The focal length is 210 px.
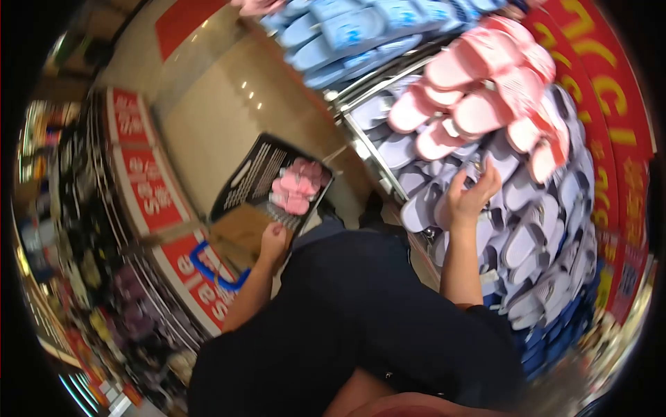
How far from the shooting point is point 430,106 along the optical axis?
16.21 inches

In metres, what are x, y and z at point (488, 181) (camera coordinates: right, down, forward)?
(0.262, -0.046, 0.303)

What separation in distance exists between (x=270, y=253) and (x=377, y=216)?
2.727 feet

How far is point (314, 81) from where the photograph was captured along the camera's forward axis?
0.45 m

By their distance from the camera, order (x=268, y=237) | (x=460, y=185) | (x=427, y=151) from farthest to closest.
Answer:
(x=268, y=237)
(x=427, y=151)
(x=460, y=185)

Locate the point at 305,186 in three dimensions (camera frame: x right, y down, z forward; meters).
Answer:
(-0.179, -0.120, 1.180)

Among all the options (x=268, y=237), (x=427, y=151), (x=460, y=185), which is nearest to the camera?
(x=460, y=185)

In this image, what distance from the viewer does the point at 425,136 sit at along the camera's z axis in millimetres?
442

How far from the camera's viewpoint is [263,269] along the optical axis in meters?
0.49

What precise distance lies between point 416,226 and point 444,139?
0.22 m

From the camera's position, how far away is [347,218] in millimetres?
1354

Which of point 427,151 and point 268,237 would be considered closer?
point 427,151

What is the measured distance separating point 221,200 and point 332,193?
2.626 feet

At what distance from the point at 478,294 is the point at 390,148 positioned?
40.3 cm

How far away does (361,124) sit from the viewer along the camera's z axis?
511 millimetres

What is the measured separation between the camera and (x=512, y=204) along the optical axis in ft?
1.40

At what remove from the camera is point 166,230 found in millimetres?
1037

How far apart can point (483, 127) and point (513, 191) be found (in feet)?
0.71

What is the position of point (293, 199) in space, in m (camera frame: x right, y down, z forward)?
(-0.266, -0.053, 1.258)

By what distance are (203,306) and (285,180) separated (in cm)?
91.6

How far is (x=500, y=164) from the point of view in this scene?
0.39 metres

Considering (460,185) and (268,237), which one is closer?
(460,185)
